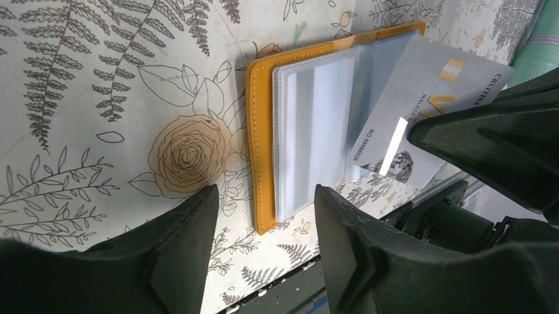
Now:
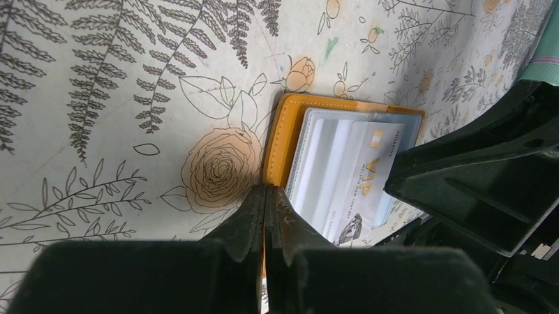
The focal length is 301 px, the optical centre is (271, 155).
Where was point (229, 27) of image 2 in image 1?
[187, 16]
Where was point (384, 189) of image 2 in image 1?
moved
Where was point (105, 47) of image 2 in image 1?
[58, 39]
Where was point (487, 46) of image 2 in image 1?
[476, 26]
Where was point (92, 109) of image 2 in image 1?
[50, 100]
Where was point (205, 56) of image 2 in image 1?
[163, 45]
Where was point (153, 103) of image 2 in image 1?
[113, 92]
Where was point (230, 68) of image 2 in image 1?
[191, 56]
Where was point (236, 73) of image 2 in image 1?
[198, 61]
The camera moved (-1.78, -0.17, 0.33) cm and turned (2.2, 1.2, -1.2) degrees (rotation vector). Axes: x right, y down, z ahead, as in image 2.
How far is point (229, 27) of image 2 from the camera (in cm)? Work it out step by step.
Match in image 1: (187, 16)
Lens distortion: small
Without the rotation = (187, 16) rotated by (-2.2, -1.2, 1.2) degrees = (184, 27)
Shift in x = 184 - 229 = -45 px
Pixels from centre = 184 - 271 = -87 px
Depth = (focal length × move right - pixels from centre × move ahead) / shift = (301 × (-1.78) - (-87) × 0.33) / (-45) = (-535.78 - (-28.71)) / (-45) = -507.07 / (-45) = 11.3 cm
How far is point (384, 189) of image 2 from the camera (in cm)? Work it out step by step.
Match in image 1: it moved, so can't triangulate
Depth by eye ≈ 19.0 cm
